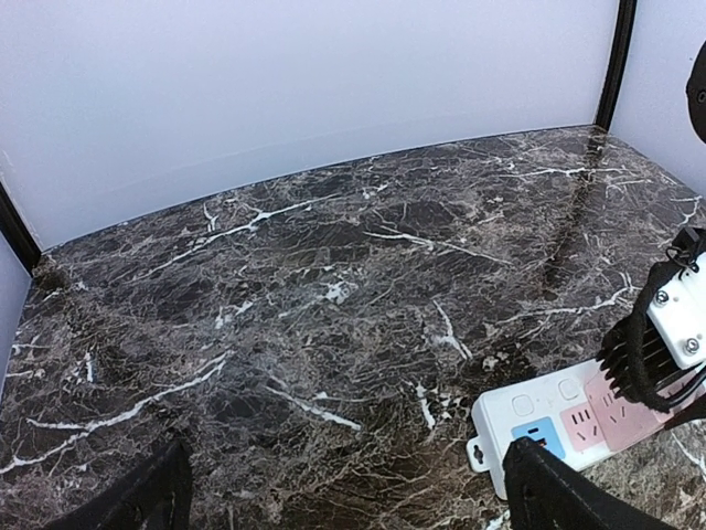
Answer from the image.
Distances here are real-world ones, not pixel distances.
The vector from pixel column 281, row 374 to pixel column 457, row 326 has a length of 16.1cm.
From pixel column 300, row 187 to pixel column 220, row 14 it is 26.1cm.
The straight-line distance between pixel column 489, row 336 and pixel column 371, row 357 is 10.9cm.
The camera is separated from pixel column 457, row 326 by 33.1cm.
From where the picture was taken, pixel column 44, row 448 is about 24.4cm away.
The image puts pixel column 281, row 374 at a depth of 30.6cm.
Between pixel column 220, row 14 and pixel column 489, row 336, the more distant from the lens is pixel column 220, row 14.
